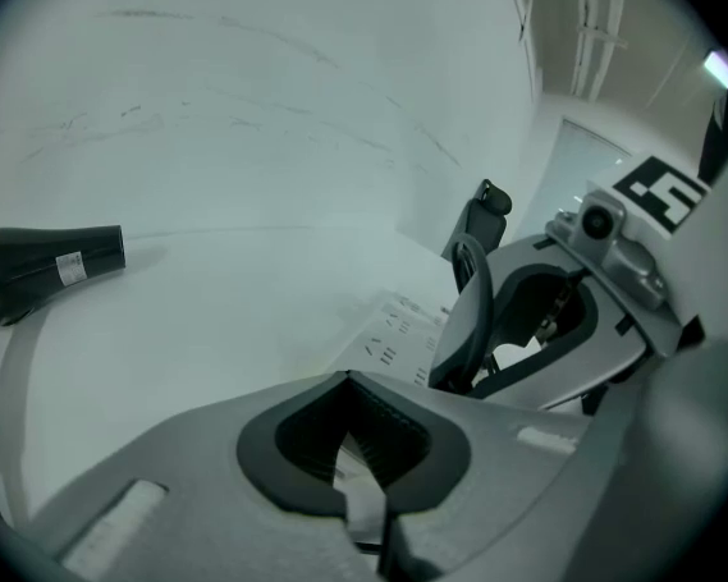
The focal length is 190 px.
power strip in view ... Yes.
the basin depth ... No basin in view.
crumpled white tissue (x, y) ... Not in view.
